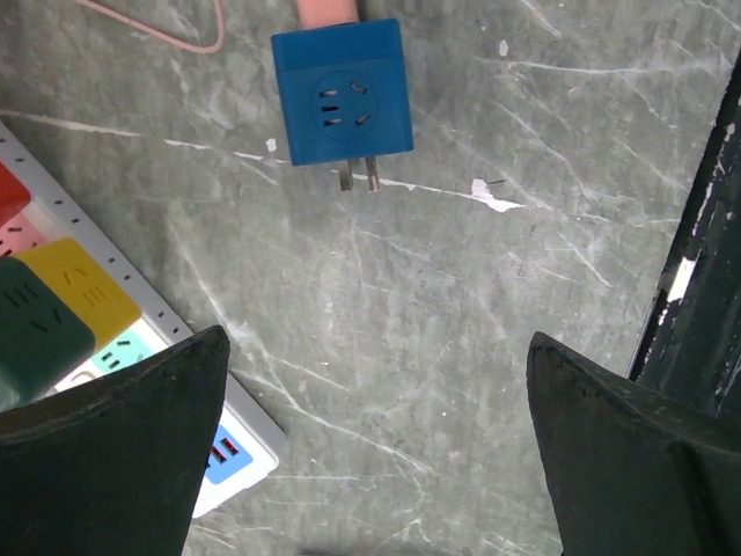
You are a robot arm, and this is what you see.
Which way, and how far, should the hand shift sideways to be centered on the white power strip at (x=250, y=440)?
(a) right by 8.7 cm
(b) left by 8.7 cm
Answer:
b
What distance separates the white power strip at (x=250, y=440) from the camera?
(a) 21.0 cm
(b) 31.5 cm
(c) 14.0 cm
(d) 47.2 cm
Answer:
b
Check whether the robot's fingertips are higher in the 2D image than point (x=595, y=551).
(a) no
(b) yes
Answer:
b
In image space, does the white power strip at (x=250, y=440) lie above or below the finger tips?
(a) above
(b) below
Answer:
b
